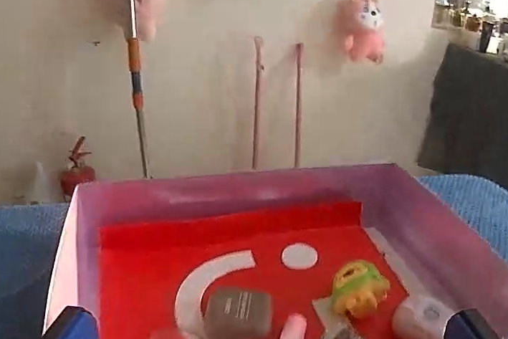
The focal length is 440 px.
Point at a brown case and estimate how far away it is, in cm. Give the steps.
Pixel: (238, 314)
Endpoints: (203, 312), (272, 320)
Span in pixels = √((272 − 203)² + (320 − 312)²) = 69 px
Physical span ≈ 5.0 cm
Distance = focal length × physical span ÷ span in pixels = 440 × 5.0 ÷ 69 = 31.9 cm
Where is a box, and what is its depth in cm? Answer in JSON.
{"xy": [452, 234], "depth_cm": 35.9}
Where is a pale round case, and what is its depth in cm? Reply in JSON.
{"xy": [420, 323], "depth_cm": 29.9}
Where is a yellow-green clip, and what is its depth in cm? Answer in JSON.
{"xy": [355, 289], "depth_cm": 32.1}
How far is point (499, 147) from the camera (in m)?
1.375
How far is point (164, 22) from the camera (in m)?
1.297
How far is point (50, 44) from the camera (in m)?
1.226
